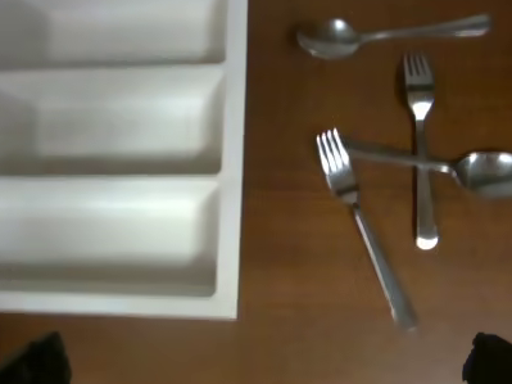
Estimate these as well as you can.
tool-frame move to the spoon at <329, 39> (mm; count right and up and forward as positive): [+59, +45, +370]
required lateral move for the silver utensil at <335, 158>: right
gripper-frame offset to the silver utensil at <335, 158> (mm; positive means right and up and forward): [+63, -57, +304]
